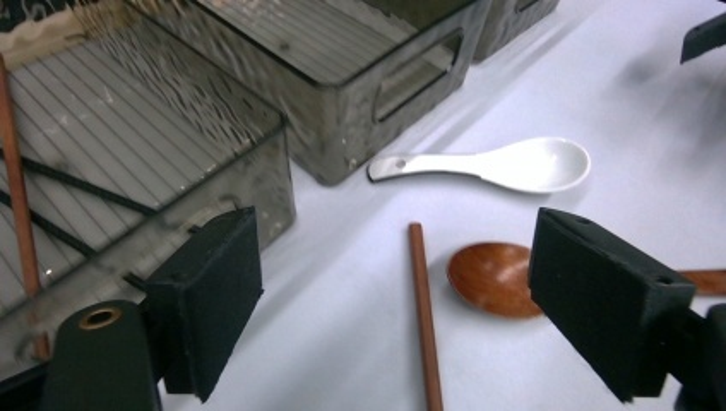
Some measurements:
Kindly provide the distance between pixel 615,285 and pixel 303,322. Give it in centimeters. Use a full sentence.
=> A string stretched from pixel 615,285 to pixel 303,322 would measure 14.6 cm.
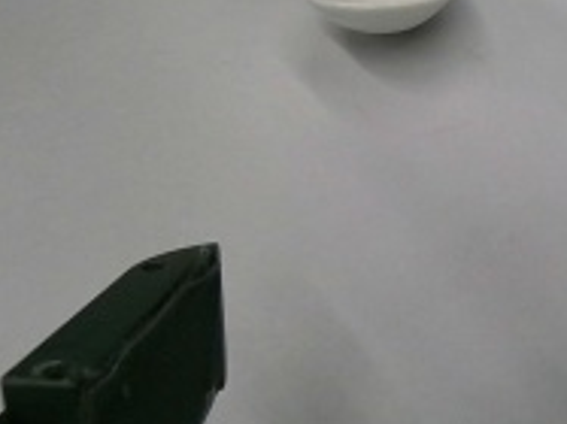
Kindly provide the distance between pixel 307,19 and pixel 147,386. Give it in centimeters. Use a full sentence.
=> A string stretched from pixel 307,19 to pixel 147,386 would measure 15.8 cm.
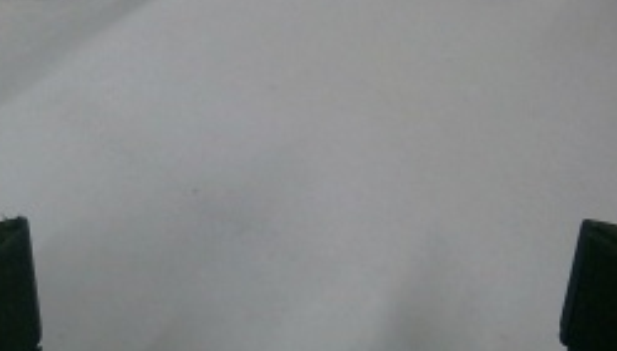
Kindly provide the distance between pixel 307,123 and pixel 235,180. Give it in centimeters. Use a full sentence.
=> A string stretched from pixel 307,123 to pixel 235,180 would measure 3.5 cm.
